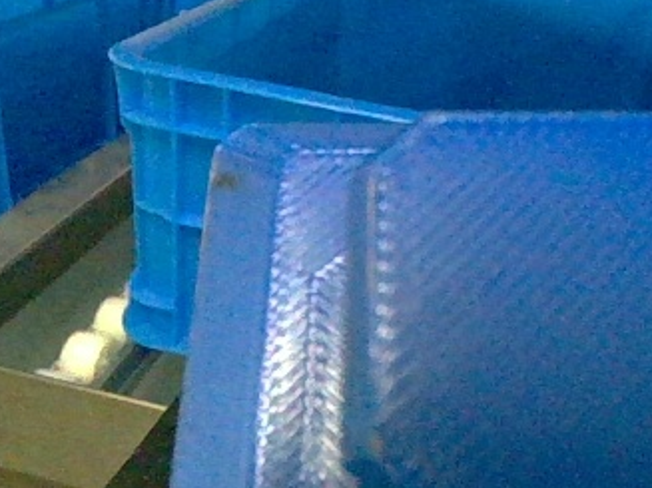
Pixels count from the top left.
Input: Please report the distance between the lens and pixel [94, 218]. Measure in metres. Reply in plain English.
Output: The depth of pixel [94, 218] is 0.569 metres.
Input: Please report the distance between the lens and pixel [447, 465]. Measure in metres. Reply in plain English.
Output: The depth of pixel [447, 465] is 0.068 metres.
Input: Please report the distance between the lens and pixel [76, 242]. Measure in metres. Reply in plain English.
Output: The depth of pixel [76, 242] is 0.551 metres.
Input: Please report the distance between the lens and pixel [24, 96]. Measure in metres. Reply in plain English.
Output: The depth of pixel [24, 96] is 0.554 metres.
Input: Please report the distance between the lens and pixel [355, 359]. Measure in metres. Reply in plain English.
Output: The depth of pixel [355, 359] is 0.074 metres.
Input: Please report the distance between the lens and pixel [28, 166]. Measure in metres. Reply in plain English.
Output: The depth of pixel [28, 166] is 0.572 metres.
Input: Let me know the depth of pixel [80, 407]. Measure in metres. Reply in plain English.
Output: The depth at pixel [80, 407] is 0.418 metres.
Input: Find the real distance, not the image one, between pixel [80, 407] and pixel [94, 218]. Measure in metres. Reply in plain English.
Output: The 3D distance between pixel [80, 407] and pixel [94, 218] comes to 0.184 metres.
